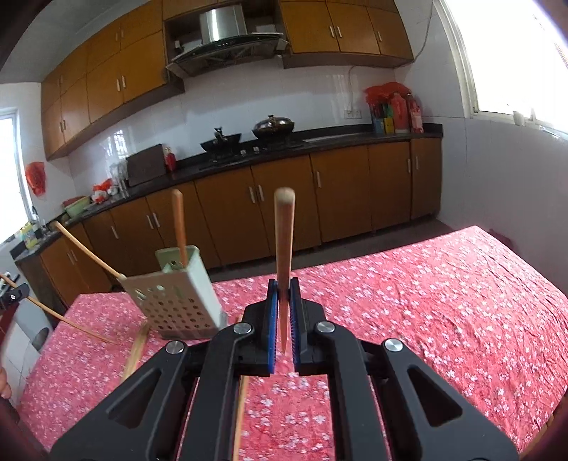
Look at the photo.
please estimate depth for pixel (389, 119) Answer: 1541 mm
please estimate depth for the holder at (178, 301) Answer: 272 mm
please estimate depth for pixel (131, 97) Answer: 1115 mm
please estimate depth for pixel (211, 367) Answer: 57 mm
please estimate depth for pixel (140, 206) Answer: 1285 mm
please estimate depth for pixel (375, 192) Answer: 1466 mm
